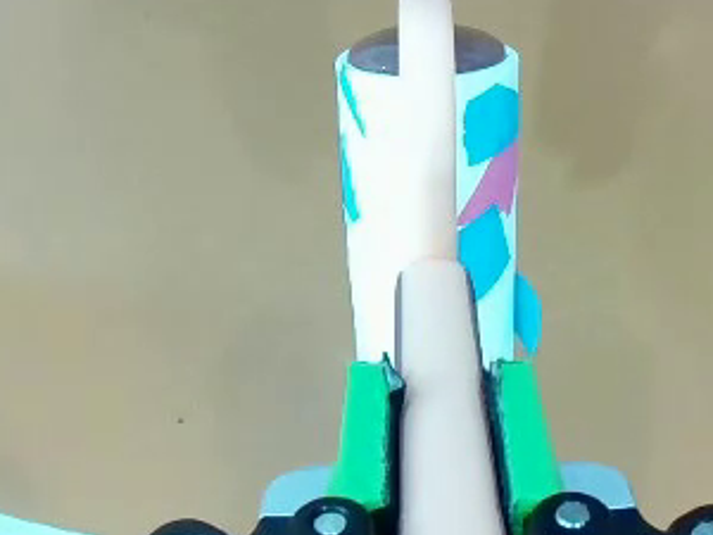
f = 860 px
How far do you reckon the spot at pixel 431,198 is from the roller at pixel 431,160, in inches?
0.3 in
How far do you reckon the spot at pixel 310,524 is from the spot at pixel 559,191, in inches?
12.3 in
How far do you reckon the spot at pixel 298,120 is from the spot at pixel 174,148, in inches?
2.8 in
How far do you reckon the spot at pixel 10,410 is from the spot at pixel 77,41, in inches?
9.0 in
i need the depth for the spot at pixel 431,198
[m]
0.188 m
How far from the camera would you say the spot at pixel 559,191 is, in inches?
15.7 in
